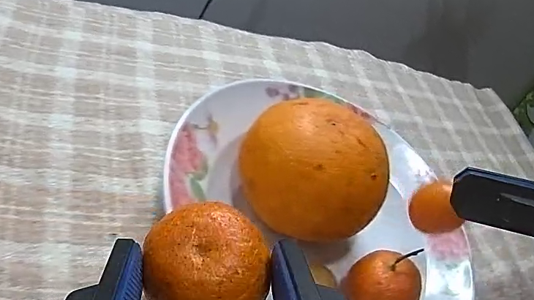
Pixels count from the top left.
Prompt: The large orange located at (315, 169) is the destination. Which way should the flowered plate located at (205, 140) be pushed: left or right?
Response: right

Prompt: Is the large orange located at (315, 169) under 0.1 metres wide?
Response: Yep.

